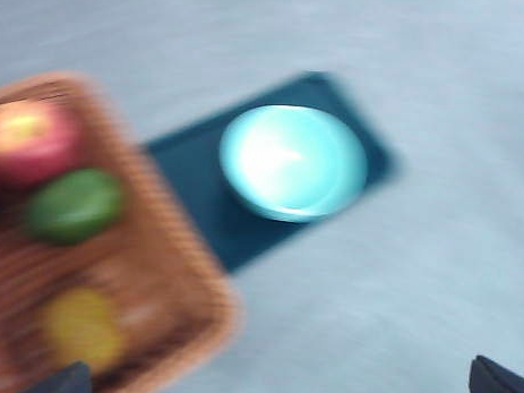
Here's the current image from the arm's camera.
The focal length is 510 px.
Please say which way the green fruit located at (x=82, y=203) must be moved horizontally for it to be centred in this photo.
Right
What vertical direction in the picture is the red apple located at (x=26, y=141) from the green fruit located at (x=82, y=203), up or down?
Up
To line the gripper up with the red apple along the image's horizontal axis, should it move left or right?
Left
